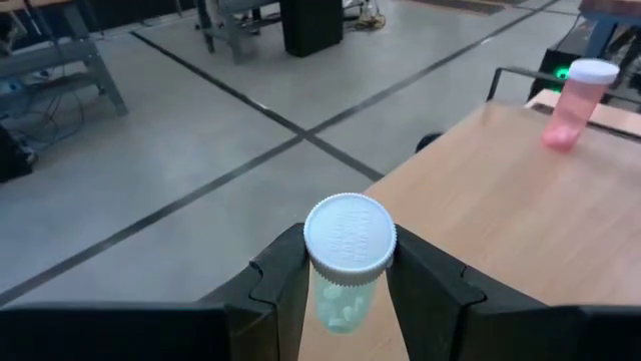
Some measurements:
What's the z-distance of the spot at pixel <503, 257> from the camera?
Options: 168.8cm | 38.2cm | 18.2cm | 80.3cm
18.2cm
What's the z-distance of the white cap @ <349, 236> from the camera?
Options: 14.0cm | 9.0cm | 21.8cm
9.0cm
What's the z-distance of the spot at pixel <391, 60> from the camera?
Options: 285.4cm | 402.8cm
285.4cm
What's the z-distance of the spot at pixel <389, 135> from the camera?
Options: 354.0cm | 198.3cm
198.3cm
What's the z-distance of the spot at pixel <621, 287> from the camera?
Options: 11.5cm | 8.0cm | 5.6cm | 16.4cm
16.4cm
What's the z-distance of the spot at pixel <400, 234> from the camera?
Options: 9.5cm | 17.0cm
9.5cm
